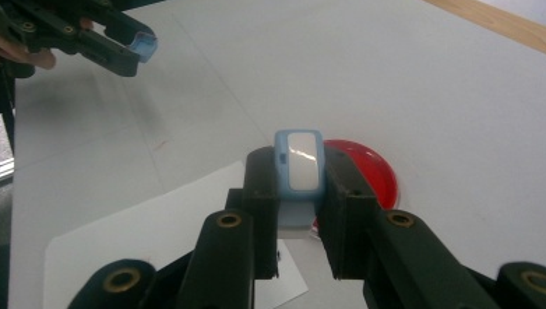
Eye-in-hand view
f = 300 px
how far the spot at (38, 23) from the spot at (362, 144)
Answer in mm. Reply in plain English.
Taking depth into account, the spot at (38, 23) and the spot at (362, 144) are 252 mm apart.
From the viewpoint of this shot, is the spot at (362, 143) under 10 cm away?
No
